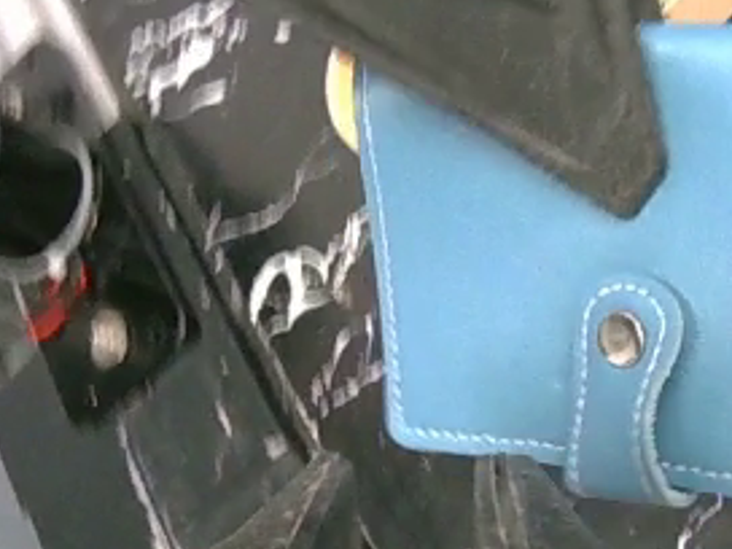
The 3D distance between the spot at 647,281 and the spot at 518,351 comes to 1 in.
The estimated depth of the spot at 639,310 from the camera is 7 in.
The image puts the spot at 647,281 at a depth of 7 in.
